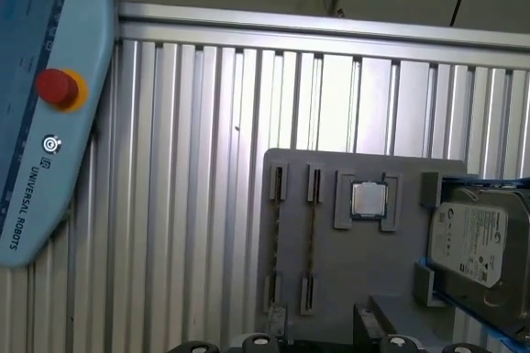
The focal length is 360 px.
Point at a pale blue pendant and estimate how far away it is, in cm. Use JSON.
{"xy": [47, 114], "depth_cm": 31.8}
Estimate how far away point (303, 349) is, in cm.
33.1
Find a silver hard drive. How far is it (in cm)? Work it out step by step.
Position in the image: (485, 252)
Opposite edges: (488, 324), (499, 188)
Span in the image = √((499 - 488)² + (324 - 188)²) = 136 px
True span ≈ 9.9 cm
Distance from the camera = focal length · true span / span in the image = 360 · 9.9 / 136 = 26.2 cm
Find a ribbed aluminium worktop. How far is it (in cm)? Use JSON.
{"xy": [183, 206], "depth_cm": 36.5}
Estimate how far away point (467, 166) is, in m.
0.37
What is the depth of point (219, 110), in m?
0.36
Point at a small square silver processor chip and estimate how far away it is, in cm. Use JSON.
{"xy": [368, 199], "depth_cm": 35.3}
